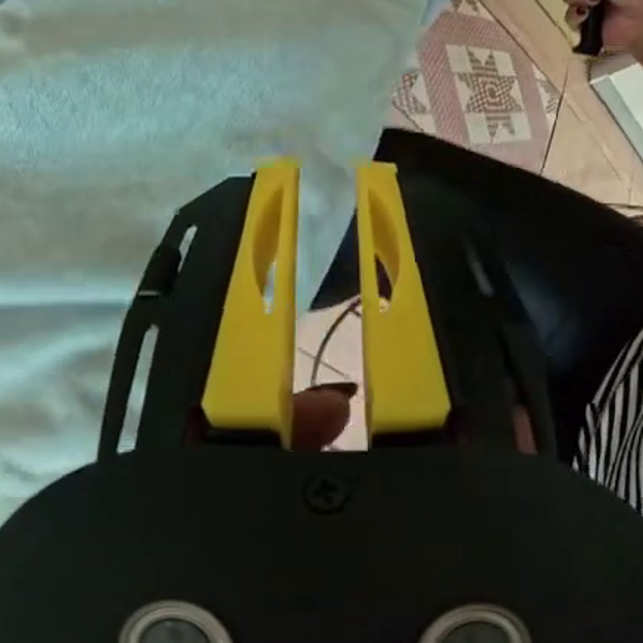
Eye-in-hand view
Tell me how far into the scene point (564, 134) sits, measured from the camera.
A. 50.5 centimeters B. 197.2 centimeters C. 79.5 centimeters D. 125.2 centimeters
D.
Tell me how far into the scene point (406, 493) sits, measured from the camera.
A. 3.8 centimeters B. 1.7 centimeters C. 5.8 centimeters D. 2.5 centimeters
C.
Tell me how far into the scene point (387, 408) sits, measured from the camera.
A. 14.4 centimeters B. 29.1 centimeters C. 7.2 centimeters D. 3.6 centimeters
C.
Tell me how far into the scene point (247, 102) sits, measured from the camera.
A. 23.8 centimeters B. 3.0 centimeters C. 11.9 centimeters D. 5.9 centimeters
A.
Tell me how far into the scene point (46, 196) sits, measured from the camera.
A. 10.3 centimeters B. 37.1 centimeters C. 19.6 centimeters
C.
Tell me how far into the scene point (427, 89) sits, measured from the camera.
A. 93.2 centimeters B. 51.4 centimeters
A.
distance from camera to point (225, 149)?
A. 23.6 centimeters B. 11.2 centimeters C. 49.7 centimeters D. 5.3 centimeters
A.
From point (564, 134), how far is point (427, 89)?
A. 39.9 centimeters B. 70.2 centimeters C. 22.7 centimeters
B.
